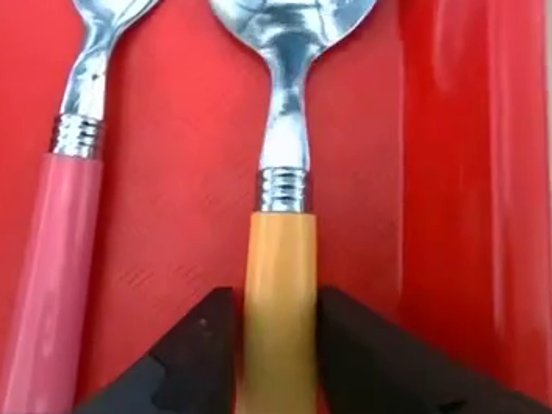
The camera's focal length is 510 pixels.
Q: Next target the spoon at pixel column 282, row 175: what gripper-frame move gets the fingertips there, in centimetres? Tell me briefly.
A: Roughly 0.1 cm right, 3.0 cm up and 0.3 cm forward.
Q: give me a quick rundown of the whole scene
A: Utensils with shiny metal heads and colored handles lie on a red surface with a raised red edge on the right. One has a pink handle at the left, and the other has a yellow-orange handle in the middle. Dark gripper fingers come in from the bottom on either side of the middle handle.
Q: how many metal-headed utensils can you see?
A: two
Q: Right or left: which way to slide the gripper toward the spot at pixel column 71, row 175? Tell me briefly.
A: Left, no doubt.
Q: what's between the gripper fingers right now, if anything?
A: a yellow-orange utensil handle
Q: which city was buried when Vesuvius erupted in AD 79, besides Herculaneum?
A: Pompeii
